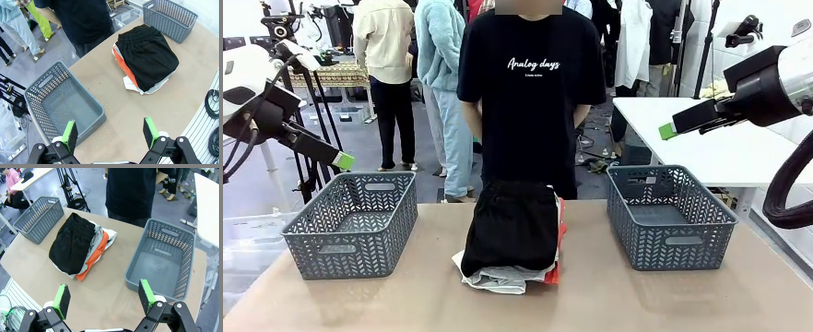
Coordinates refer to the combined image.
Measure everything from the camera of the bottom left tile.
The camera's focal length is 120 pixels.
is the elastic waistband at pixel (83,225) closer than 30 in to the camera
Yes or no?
yes

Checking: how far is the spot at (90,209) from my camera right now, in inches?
approximately 82.0 in

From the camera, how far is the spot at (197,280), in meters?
approximately 0.470 m

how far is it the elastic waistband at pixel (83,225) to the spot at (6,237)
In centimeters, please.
approximately 272.5 cm

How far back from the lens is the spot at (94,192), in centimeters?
approximately 236.1 cm

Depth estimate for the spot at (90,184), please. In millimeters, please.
approximately 2572 mm

